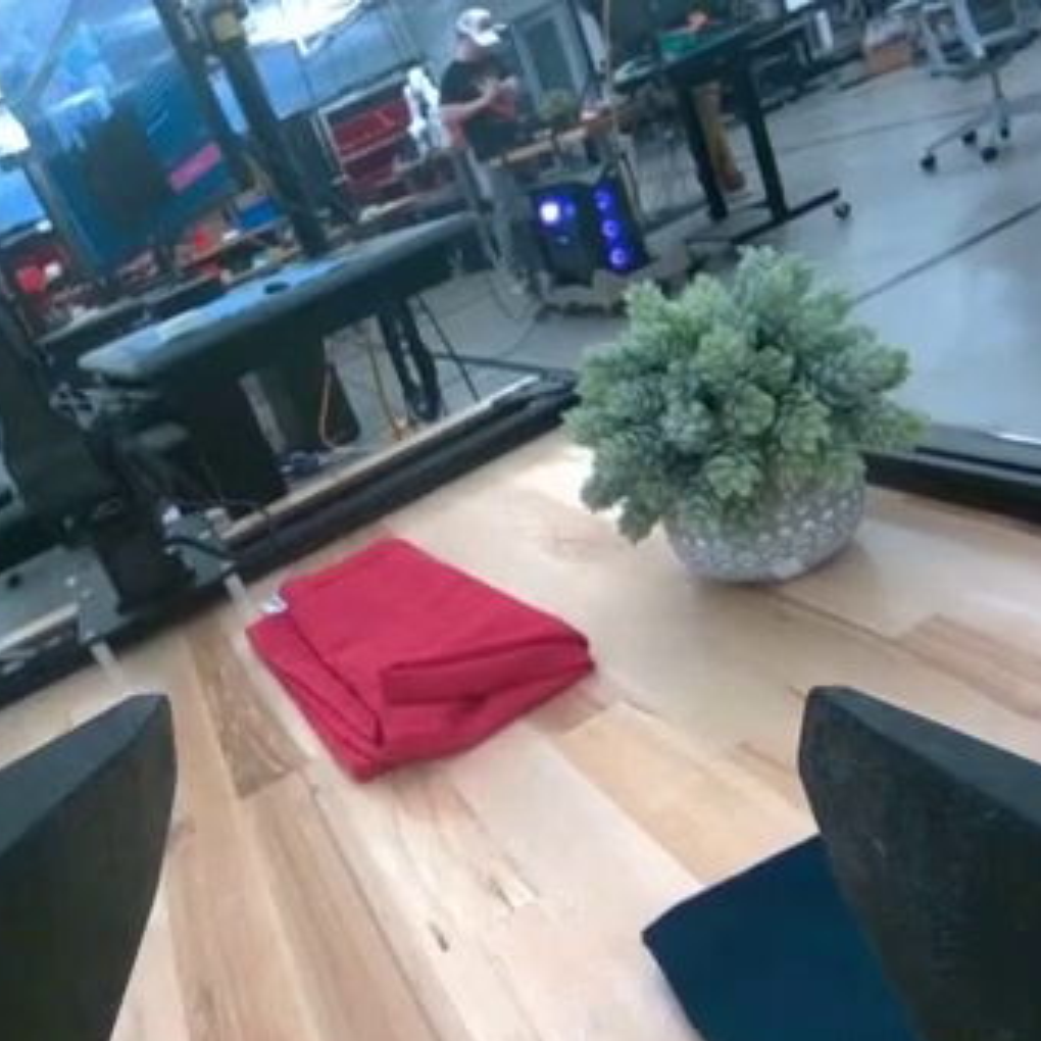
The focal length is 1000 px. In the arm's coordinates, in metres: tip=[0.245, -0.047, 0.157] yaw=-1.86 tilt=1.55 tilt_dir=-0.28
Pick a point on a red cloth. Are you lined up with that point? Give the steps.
Red cloth: at (448, 687)
Spot straight below the gripper: below the picture
Gap right in the picture ≈ -0.044 m
Gap up in the picture ≈ 0.311 m
Picture right, in the arm's axes = (cos(yaw), sin(yaw)) = (cos(-1.86), sin(-1.86)) = (-0.285, -0.958)
Picture up, in the arm's axes = (-sin(yaw), cos(yaw)) = (0.958, -0.285)
Move = gap right * picture right + gap up * picture up = -0.044 * (-0.285, -0.958) + 0.311 * (0.958, -0.285) = (0.310, -0.046) m
Target = tip + move = (0.245, -0.047) + (0.310, -0.046) = (0.555, -0.093) m
Length of the move = sqrt(0.310^2 + (-0.046)^2) = 0.313 m
Lined up (within 0.02 m)? 0.313 >= 0.02, so no
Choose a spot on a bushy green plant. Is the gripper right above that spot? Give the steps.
Bushy green plant: at (730, 417)
Spot straight below the gripper: below the picture
Gap right in the picture ≈ 0.104 m
Gap up in the picture ≈ 0.300 m
Picture right, in the arm's axes = (cos(yaw), sin(yaw)) = (cos(-1.86), sin(-1.86)) = (-0.285, -0.958)
Picture up, in the arm's axes = (-sin(yaw), cos(yaw)) = (0.958, -0.285)
Move = gap right * picture right + gap up * picture up = 0.104 * (-0.285, -0.958) + 0.300 * (0.958, -0.285) = (0.258, -0.185) m
Target = tip + move = (0.245, -0.047) + (0.258, -0.185) = (0.503, -0.232) m
Length of the move = sqrt(0.258^2 + (-0.185)^2) = 0.317 m
Lined up (within 0.02 m)? 0.317 >= 0.02, so no
